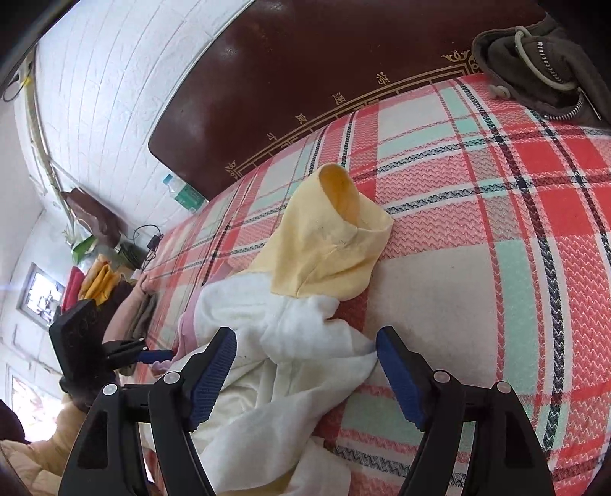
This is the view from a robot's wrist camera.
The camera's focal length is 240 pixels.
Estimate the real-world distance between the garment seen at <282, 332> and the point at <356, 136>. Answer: 22.3 cm.
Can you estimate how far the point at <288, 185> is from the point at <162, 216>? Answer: 76.6 cm.
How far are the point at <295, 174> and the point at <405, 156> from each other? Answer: 15.7 cm.
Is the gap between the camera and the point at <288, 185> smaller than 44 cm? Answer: Yes.
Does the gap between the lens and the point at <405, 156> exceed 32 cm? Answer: No.
